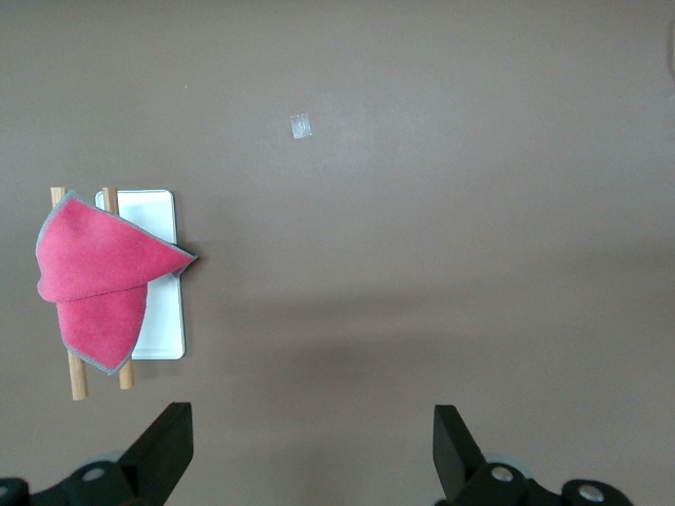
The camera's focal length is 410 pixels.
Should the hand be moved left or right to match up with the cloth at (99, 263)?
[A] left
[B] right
A
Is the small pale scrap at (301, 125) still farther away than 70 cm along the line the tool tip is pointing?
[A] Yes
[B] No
B
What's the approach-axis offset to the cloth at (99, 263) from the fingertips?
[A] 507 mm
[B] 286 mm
B
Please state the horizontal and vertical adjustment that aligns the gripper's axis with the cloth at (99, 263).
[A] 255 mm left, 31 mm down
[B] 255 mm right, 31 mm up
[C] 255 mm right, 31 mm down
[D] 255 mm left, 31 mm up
D
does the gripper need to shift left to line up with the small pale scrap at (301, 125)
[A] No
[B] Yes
B
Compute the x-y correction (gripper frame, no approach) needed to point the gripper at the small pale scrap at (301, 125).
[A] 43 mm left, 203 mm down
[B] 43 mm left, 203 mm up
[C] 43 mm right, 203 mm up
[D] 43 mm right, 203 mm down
B
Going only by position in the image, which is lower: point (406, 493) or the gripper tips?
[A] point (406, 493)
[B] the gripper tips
A
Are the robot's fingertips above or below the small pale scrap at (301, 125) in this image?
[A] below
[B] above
A
